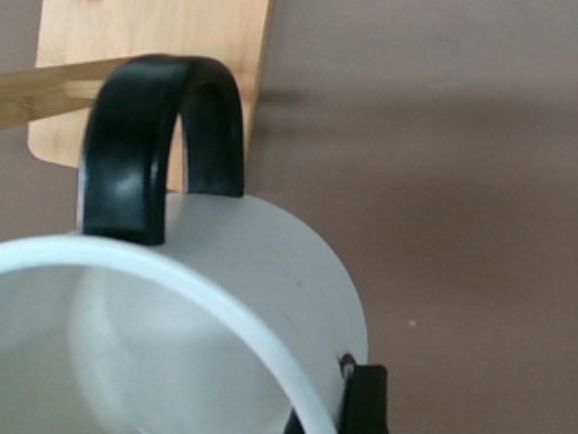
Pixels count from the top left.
Query: camera to the spot at pixel 252,75 distance pls
I need it in mm. A rough figure will do. Digits only.
Result: 495
Query: how far away is the white cup at 22,425 from the camera in this shot
I need it in mm. A rough figure will do. Digits only.
Result: 179
Query: distance from camera to the spot at pixel 157,132? I need it in mm. A rough figure will do. Digits only.
Result: 132
